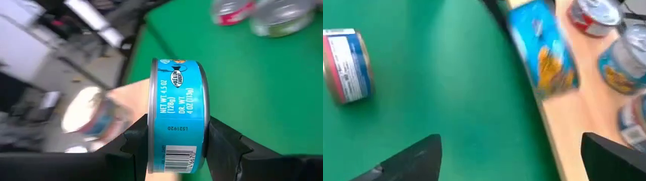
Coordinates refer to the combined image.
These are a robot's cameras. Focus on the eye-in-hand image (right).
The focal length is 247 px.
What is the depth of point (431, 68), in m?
0.359
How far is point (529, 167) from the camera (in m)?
0.327
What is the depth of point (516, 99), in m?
0.371
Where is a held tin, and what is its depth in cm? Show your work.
Position in the image: (542, 46)
Endpoints: (524, 3), (561, 92)
Apparent span = sqrt((561 - 524)^2 + (92 - 3)^2) = 96 px
True span ≈ 7.2 cm
Distance = focal length * true span / apparent span = 247 * 7.2 / 96 = 18.5 cm
